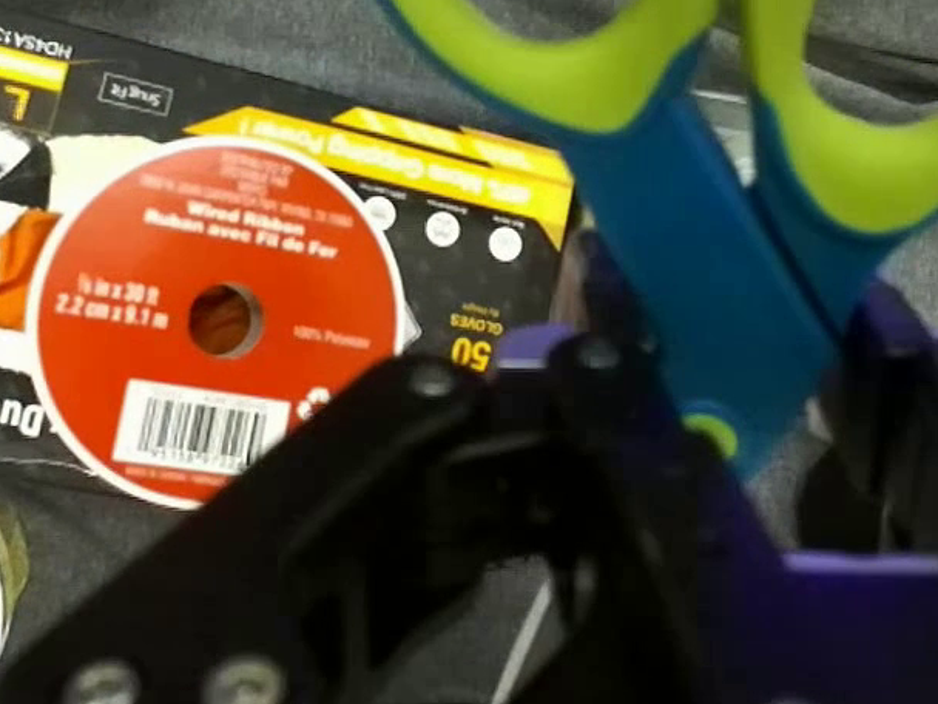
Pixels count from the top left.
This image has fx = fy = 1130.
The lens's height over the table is forty-one centimetres.
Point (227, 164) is nine centimetres above the table.
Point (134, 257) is nine centimetres above the table.
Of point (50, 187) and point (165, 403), point (50, 187) is lower.
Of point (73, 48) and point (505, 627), point (505, 627) is lower.
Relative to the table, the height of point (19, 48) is six centimetres.
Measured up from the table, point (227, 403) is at nine centimetres.
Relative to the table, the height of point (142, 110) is six centimetres.
